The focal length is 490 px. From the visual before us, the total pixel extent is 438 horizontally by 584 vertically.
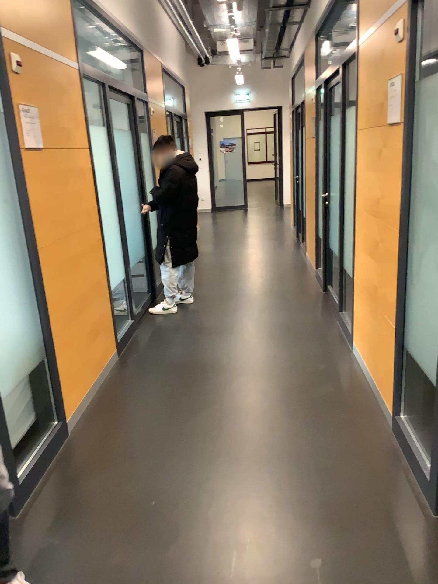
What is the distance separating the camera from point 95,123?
3.53m

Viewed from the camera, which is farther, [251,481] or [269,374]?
[269,374]

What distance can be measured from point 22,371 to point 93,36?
257 cm

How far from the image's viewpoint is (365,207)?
314 centimetres

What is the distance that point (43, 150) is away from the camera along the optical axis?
2.57m

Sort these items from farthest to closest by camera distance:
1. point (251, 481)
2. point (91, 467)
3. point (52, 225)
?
point (52, 225), point (91, 467), point (251, 481)

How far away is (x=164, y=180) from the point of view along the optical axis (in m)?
4.73

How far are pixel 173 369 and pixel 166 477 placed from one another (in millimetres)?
1213

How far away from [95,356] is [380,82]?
8.01 feet

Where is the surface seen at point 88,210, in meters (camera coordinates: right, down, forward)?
(-0.87, -0.51, 3.28)

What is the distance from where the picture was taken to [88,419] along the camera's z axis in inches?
114

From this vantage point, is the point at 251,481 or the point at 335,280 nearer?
the point at 251,481

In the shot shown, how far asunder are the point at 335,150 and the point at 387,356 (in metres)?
2.64

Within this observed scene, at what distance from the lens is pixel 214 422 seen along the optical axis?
2.78 metres

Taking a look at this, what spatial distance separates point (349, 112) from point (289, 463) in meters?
3.08

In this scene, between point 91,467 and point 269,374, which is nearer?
point 91,467

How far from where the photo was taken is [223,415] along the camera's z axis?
2.85 meters

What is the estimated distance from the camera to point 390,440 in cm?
248

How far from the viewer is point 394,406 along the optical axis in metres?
2.59

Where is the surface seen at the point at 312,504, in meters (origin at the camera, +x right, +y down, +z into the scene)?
(0.41, 0.94, 2.09)

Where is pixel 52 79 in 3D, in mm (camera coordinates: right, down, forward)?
(-922, -1146, 2701)

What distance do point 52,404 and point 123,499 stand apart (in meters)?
0.69

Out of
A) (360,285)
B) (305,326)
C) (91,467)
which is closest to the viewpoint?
(91,467)
